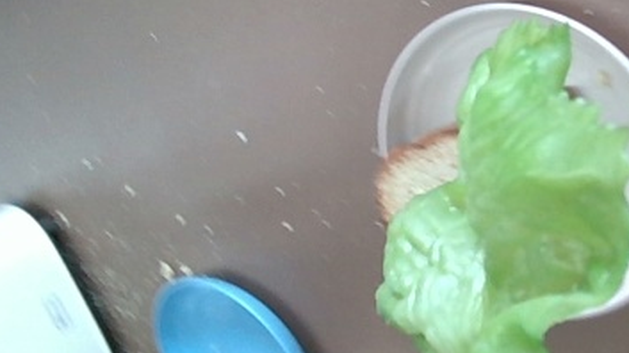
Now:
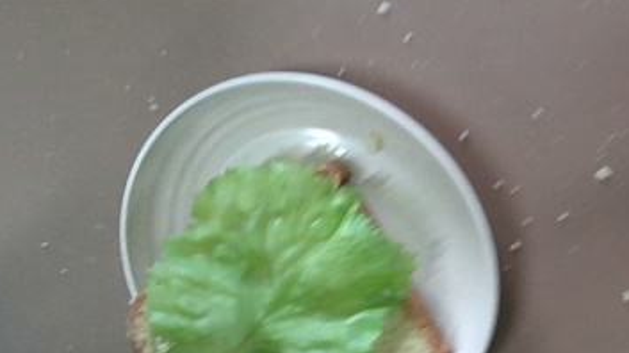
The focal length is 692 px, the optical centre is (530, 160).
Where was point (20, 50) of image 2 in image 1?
out of view
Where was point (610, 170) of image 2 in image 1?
out of view
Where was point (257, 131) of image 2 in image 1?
hidden
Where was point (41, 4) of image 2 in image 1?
out of view
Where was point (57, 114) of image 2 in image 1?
out of view
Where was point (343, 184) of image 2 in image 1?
hidden
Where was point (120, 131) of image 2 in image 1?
[394, 15]
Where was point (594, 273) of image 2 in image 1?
out of view
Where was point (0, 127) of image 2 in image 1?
out of view
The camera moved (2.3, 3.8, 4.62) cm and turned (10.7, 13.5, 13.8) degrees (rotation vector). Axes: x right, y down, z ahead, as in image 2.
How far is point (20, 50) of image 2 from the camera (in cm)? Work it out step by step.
Match in image 1: out of view, so can't triangulate
Estimated depth ≈ 36.3 cm
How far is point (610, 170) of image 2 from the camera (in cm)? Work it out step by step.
Match in image 1: out of view, so can't triangulate
Estimated depth ≈ 33.0 cm
